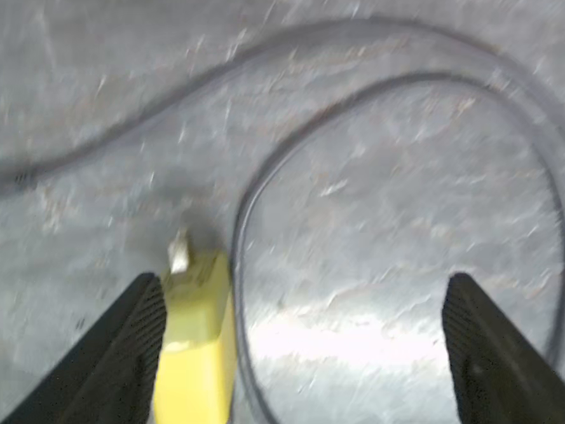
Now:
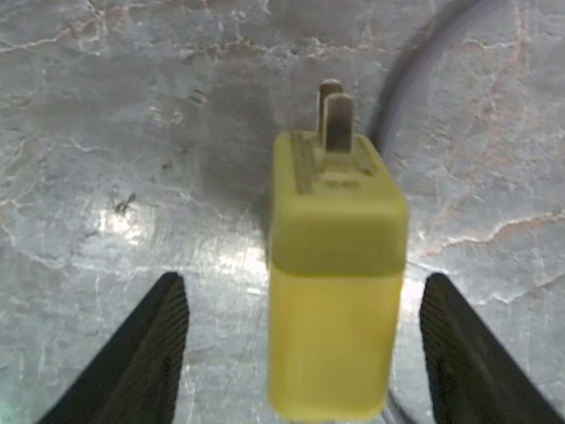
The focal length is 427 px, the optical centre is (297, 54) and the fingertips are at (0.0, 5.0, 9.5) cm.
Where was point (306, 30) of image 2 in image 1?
[177, 194]
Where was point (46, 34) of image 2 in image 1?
[24, 227]
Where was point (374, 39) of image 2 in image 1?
[221, 190]
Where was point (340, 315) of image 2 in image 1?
[191, 374]
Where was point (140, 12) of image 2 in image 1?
[76, 203]
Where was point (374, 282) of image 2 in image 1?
[203, 350]
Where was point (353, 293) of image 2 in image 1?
[196, 360]
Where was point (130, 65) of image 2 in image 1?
[74, 235]
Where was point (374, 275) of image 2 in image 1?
[201, 346]
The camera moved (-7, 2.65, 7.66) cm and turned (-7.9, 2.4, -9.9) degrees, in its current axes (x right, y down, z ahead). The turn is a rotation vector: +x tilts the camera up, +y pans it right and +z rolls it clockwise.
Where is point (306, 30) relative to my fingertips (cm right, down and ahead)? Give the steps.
In image 1: (177, 194)
Lens distortion: small
Without the rotation = (177, 194) rotated by (7.9, -2.4, 9.9) degrees = (145, 109)
Parallax in x = 145 - 306 = -161 px
Pixels from centre = 145 - 297 = -152 px
Depth = (focal length · move right - pixels from centre · move ahead) / parallax = (427 · (-7) - (-152) · 7.66) / (-161) = (-2989 - (-1164.32)) / (-161) = -1824.68 / (-161) = 11.3 cm
Right of the camera = (x - centre x) · depth / focal length = (306 - 297) · 11.3 / 427 = 0.2 cm
Down from the camera = (y - centre y) · depth / focal length = (30 - 54) · 11.3 / 427 = -0.6 cm
Offset = (right, down, depth) - fingertips = (0.2, -0.6, 11.3) - (0.0, 5.0, 9.5) = (0.2, -5.6, 1.8) cm
Would closing now pinch that exact spot? no
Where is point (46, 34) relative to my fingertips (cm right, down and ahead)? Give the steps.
In image 1: (24, 227)
Lens distortion: small, but non-square pixels can throw off triangulation
Depth by eye ≈ 10.7 cm
Right of the camera = (x - centre x) · depth / focal length = (46 - 297) · 10.7 / 427 = -6.3 cm
Down from the camera = (y - centre y) · depth / focal length = (34 - 54) · 10.7 / 427 = -0.5 cm
Offset = (right, down, depth) - fingertips = (-6.3, -0.5, 10.7) - (0.0, 5.0, 9.5) = (-6.3, -5.5, 1.2) cm
Would closing now pinch that exact spot? no
